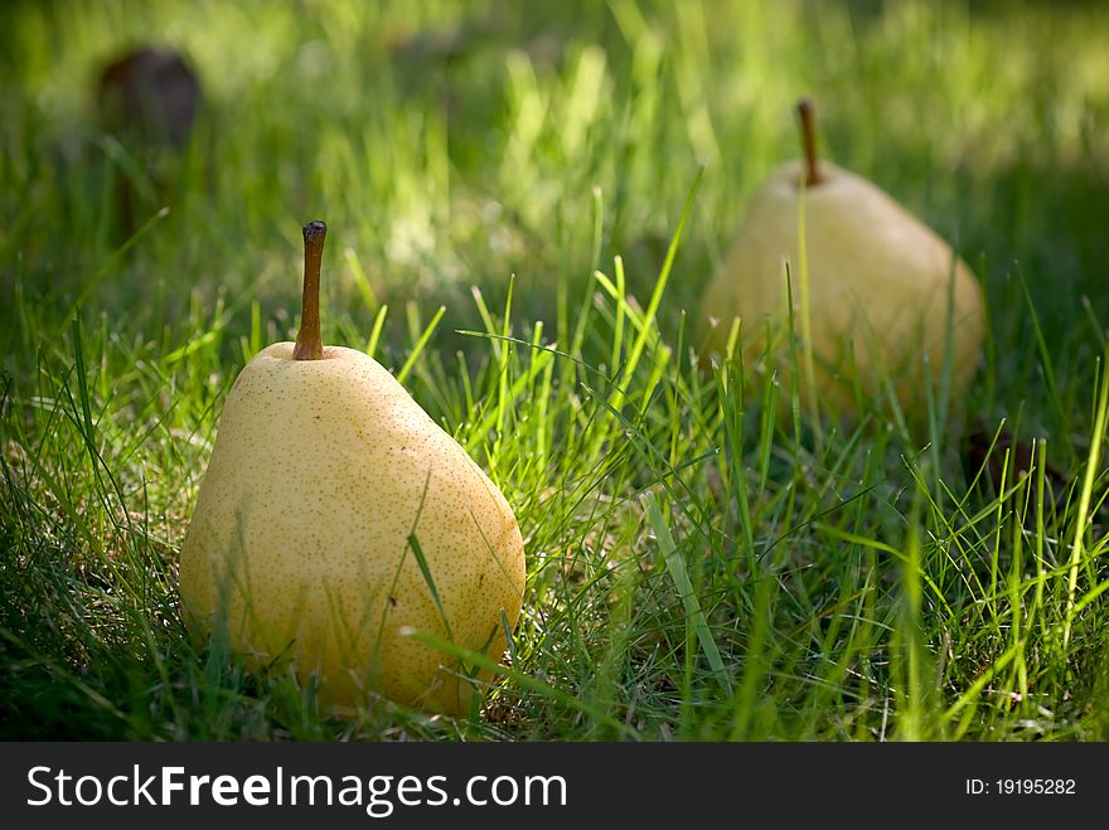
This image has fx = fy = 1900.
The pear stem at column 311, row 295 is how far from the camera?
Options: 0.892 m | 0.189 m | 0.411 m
0.411 m
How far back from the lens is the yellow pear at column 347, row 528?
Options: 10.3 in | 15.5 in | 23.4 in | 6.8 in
15.5 in
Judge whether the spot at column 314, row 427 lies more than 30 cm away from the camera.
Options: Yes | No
Yes
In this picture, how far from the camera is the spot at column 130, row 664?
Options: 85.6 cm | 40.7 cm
40.7 cm
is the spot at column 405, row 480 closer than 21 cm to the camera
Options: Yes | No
No
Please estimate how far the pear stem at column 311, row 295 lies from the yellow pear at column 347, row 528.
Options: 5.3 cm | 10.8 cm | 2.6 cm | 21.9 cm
5.3 cm
